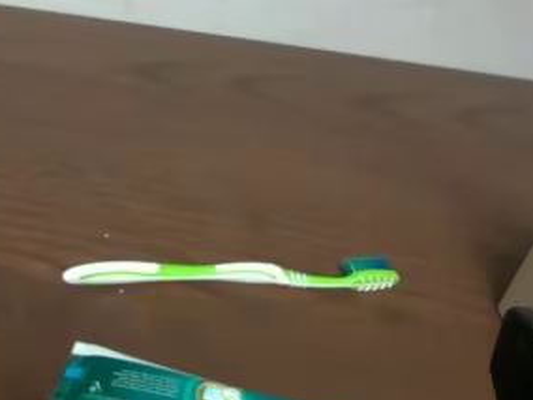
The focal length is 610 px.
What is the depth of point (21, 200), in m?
0.37
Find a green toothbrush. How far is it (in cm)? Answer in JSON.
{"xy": [366, 275], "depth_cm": 34.9}
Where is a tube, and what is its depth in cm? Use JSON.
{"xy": [121, 387], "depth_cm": 26.0}
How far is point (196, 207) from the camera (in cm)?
38.5
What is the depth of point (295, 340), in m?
0.31
